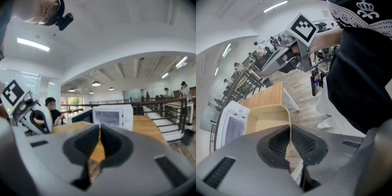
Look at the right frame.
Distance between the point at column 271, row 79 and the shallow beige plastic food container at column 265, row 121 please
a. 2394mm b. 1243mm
a.

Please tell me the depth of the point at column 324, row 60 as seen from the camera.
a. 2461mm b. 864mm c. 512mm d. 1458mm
d.

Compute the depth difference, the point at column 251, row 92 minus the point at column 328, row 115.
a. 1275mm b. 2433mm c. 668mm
a.

